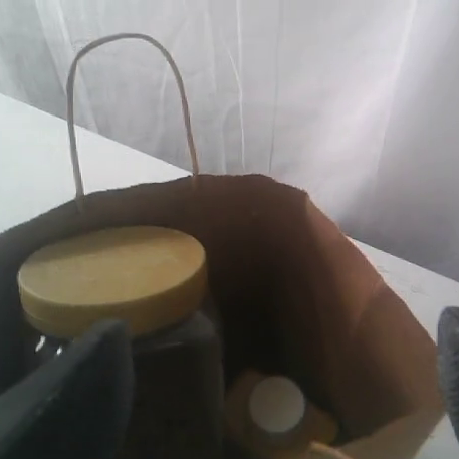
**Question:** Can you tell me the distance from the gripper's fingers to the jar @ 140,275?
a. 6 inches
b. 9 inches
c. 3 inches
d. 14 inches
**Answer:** a

